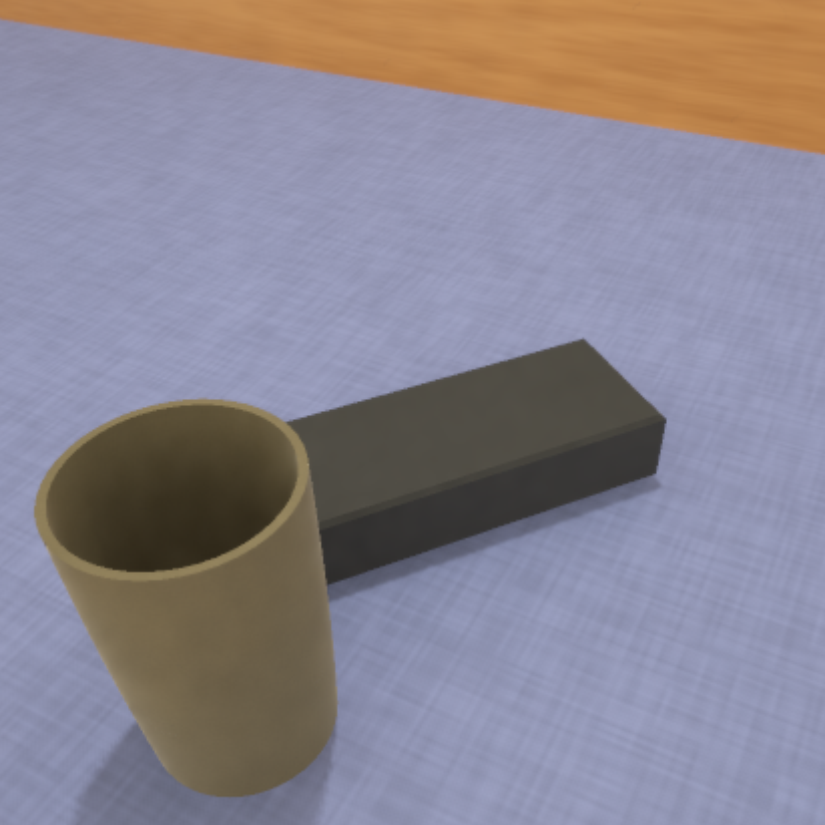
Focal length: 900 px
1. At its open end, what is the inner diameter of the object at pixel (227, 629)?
Approximately 5 centimeters.
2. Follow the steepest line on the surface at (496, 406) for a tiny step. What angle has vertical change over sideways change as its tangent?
Approximately 0 degrees.
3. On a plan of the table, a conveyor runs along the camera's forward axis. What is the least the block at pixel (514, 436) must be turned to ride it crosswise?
Approximately 22 degrees.
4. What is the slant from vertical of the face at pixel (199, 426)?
Approximately 0 degrees.
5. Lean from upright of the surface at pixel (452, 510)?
Approximately 0 degrees.
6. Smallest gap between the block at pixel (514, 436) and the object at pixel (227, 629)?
Approximately 1 centimeter.
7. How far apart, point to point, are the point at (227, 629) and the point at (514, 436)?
Approximately 12 centimeters.
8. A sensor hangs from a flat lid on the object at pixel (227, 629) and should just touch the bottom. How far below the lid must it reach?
Approximately 7 centimeters.
